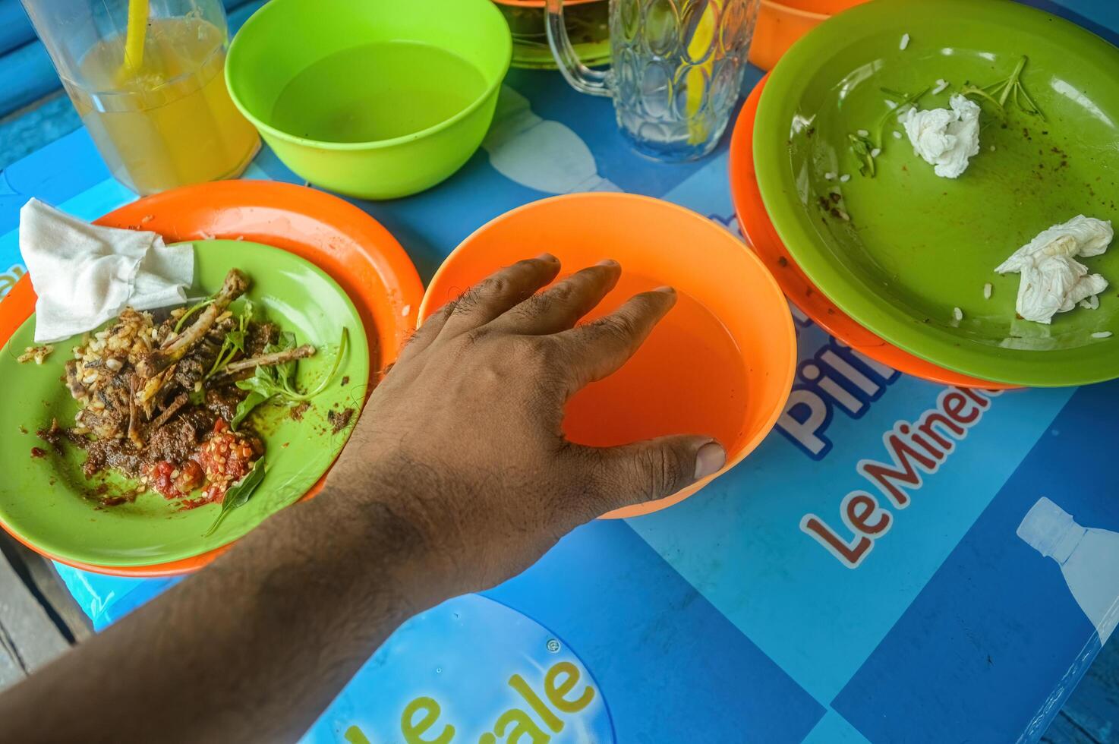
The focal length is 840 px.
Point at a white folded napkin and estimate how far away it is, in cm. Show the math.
Position in the image: (96, 271)
Edges: (23, 262), (191, 280)
Apparent size = √((191 − 23)² + (280 − 262)²) = 169 px
True size ≈ 8.0 cm
Distance = focal length × true size ÷ apparent size = 840 × 8.0 ÷ 169 = 39.8 cm
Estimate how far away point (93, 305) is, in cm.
38.9
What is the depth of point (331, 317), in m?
0.399
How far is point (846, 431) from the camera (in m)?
0.379
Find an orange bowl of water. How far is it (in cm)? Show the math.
Position in the image: (685, 351)
Edges: (507, 214), (779, 415)
Apparent size = √((779 − 507)² + (415 − 214)²) = 338 px
True size ≈ 15.3 cm
Distance = focal length × true size ÷ apparent size = 840 × 15.3 ÷ 338 = 38.0 cm
